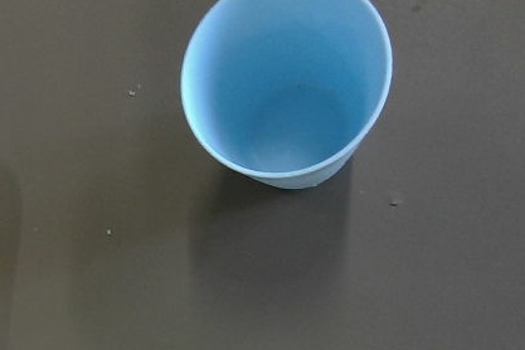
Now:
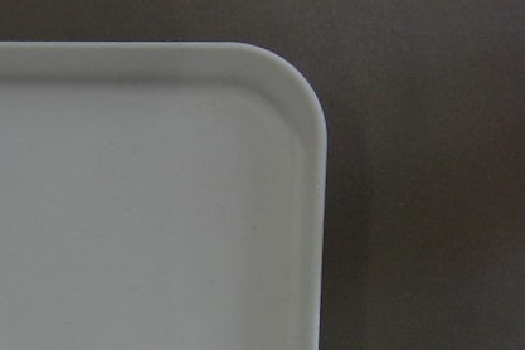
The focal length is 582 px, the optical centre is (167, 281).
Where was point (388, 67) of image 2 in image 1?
[35, 143]
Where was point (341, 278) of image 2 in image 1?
[1, 272]
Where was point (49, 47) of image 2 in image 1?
out of view
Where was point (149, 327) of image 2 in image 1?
out of view
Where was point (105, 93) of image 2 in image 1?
out of view
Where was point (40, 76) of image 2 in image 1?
out of view
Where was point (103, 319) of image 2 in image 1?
out of view
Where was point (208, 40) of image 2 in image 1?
out of view
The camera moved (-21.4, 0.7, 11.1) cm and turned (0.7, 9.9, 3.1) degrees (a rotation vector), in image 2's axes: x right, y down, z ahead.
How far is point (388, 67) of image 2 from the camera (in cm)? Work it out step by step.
Match in image 1: (35, 143)
Lens distortion: small
With the camera's turn undone = (35, 143) rotated by (-0.7, -9.9, -3.1) degrees = (-83, 153)
Parallax in x = -83 - 388 = -471 px
Pixels from centre = -83 - 167 = -250 px
Depth = (focal length * move right - pixels from centre * move ahead) / parallax = (582 * (-21.4) - (-250) * 11.1) / (-471) = (-12454.8 - (-2775)) / (-471) = -9679.8 / (-471) = 20.6 cm
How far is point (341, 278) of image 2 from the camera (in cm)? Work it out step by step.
Match in image 1: (1, 272)
Lens distortion: small
With the camera's turn undone = (1, 272) rotated by (-0.7, -9.9, -3.1) degrees = (-115, 291)
Parallax in x = -115 - 341 = -456 px
Pixels from centre = -115 - 167 = -282 px
Depth = (focal length * move right - pixels from centre * move ahead) / parallax = (582 * (-21.4) - (-282) * 11.1) / (-456) = (-12454.8 - (-3130.2)) / (-456) = -9324.6 / (-456) = 20.4 cm
